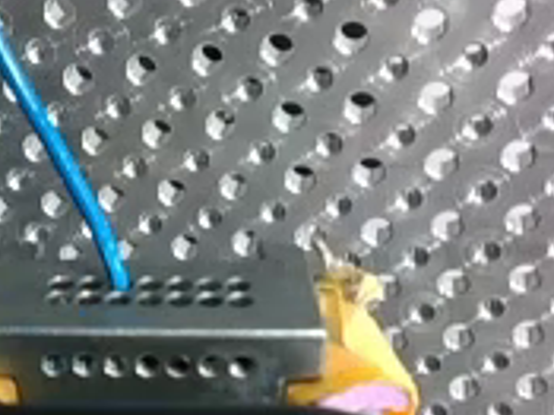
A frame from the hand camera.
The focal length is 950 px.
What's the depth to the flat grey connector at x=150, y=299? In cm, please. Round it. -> 12cm
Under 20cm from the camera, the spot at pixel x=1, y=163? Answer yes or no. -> No
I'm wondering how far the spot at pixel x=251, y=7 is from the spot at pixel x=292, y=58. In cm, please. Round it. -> 2cm
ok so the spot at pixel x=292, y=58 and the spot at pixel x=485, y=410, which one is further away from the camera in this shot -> The spot at pixel x=485, y=410
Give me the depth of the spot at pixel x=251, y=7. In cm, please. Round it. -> 27cm
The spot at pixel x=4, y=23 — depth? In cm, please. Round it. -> 28cm
